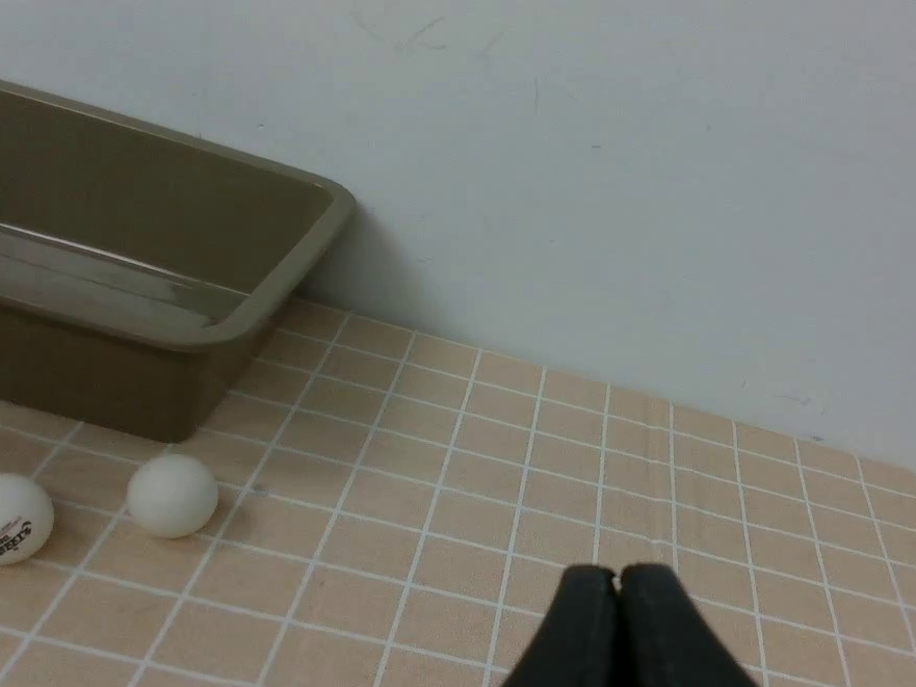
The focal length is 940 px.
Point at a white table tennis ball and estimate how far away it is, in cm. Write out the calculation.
Location: (0, 511)
Edges: (0, 474), (0, 564)
Size in pixels = 564 - 474 = 90 px
True size ≈ 3.9 cm
Depth = focal length * true size / size in pixels = 940 * 3.9 / 90 = 40.7 cm
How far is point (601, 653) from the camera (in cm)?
9.2
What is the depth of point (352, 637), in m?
0.44
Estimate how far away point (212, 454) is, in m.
0.52
